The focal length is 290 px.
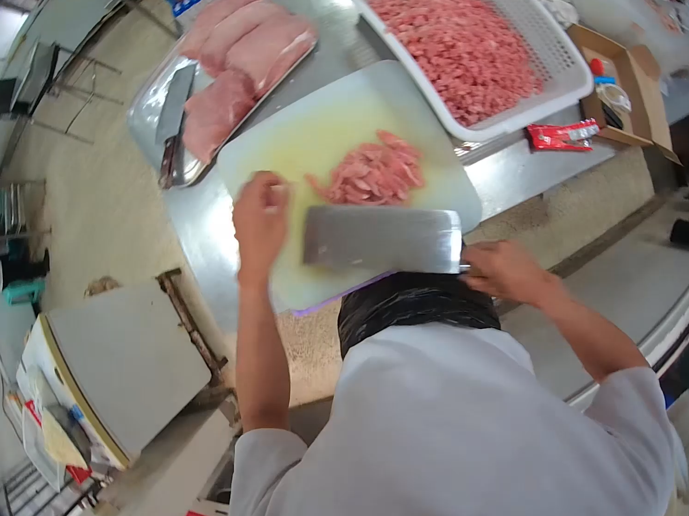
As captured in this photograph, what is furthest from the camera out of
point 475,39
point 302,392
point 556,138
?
point 302,392

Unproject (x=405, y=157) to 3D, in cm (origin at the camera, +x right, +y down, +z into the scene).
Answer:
(9.8, -16.1, 42.9)

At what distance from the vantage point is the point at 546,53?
1.102 ft

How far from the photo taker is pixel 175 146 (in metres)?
0.499

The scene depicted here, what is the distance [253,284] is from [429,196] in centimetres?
30.5

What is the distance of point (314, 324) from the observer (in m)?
1.517

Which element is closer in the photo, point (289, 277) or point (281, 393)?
point (281, 393)

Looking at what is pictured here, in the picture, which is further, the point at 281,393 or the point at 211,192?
the point at 211,192

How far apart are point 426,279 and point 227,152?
48.8 cm

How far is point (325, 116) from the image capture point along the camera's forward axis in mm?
455

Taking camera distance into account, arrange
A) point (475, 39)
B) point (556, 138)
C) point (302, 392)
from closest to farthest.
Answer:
point (475, 39)
point (556, 138)
point (302, 392)

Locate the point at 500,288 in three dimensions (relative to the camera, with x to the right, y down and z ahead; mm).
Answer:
(206, 41, 337)

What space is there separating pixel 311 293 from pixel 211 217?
0.271 meters

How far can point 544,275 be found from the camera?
12.07 inches

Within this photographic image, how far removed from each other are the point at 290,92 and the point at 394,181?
0.282 metres

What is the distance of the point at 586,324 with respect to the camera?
27.0cm

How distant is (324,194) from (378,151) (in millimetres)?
114

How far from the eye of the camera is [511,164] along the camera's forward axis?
0.449m

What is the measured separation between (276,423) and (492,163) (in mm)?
576

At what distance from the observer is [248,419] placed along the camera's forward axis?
359 mm

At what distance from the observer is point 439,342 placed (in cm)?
30.7

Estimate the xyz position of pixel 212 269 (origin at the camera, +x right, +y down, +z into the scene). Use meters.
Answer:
(-0.288, 0.025, 0.573)

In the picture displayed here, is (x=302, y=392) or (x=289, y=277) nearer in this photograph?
(x=289, y=277)
